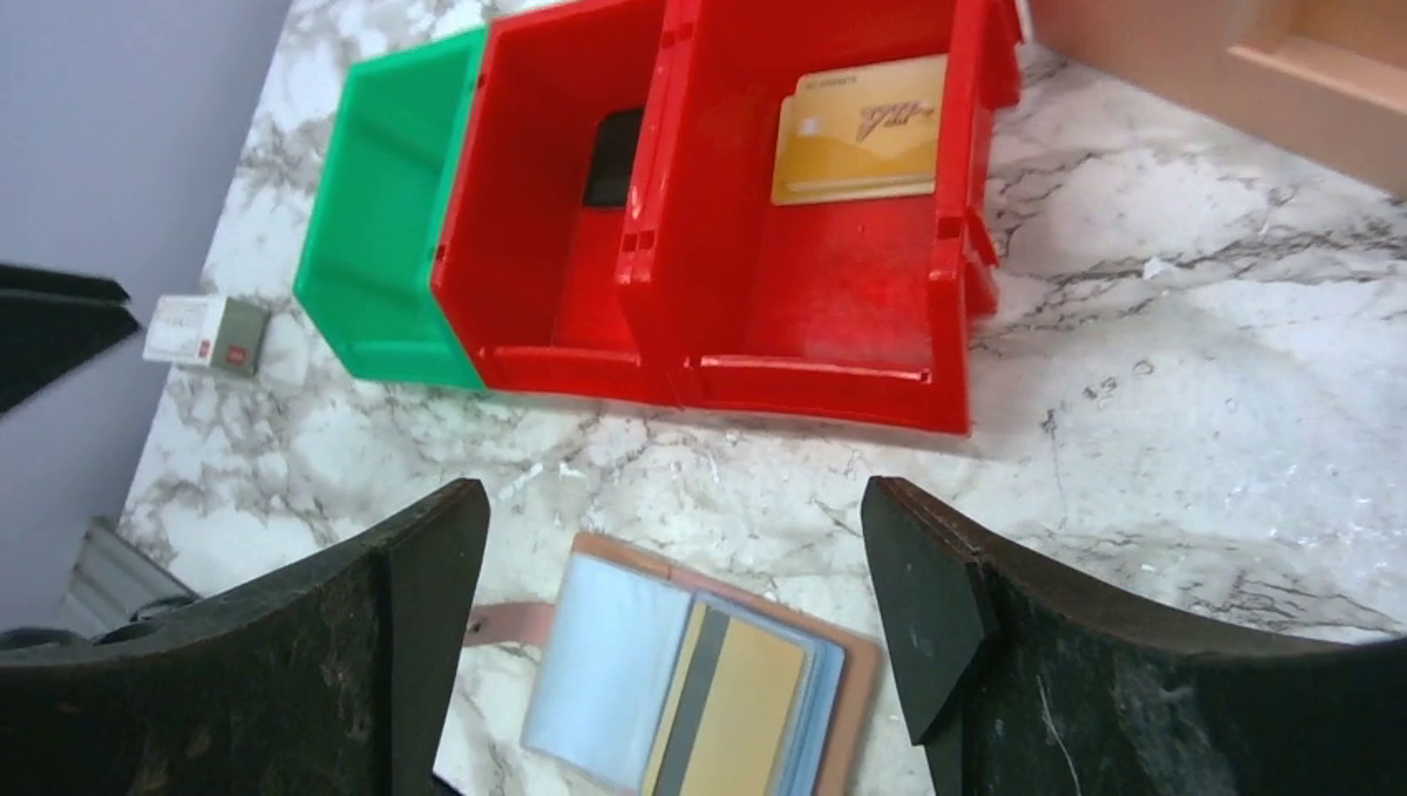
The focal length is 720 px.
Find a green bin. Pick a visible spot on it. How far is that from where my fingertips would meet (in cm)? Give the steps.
Where the fingertips would meet: at (675, 492), depth ≈ 14.9 cm
Green bin: at (407, 92), depth ≈ 41.4 cm
Ahead = object depth − fingertip depth = 41.4 − 14.9 = 26.5 cm
Right of the fingertips ≈ -16.8 cm
Down from the fingertips ≈ -19.9 cm
Straight-line distance = √(ahead² + right² + down²) = √(26.5² + (-16.8)² + (-19.9)²) = 37.2 cm
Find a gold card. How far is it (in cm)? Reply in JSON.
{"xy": [856, 131], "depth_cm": 31.8}
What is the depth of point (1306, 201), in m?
0.237
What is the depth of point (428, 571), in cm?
11.5
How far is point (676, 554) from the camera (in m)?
0.332
